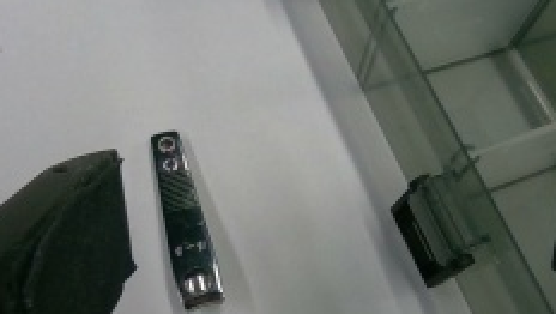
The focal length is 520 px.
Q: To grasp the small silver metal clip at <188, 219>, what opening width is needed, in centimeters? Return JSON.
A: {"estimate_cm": 1.1}
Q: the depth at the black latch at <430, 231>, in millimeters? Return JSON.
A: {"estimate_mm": 139}
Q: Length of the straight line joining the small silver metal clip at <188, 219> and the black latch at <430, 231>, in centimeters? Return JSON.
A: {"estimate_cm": 6.7}
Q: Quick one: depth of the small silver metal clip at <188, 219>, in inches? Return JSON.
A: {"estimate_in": 5.9}
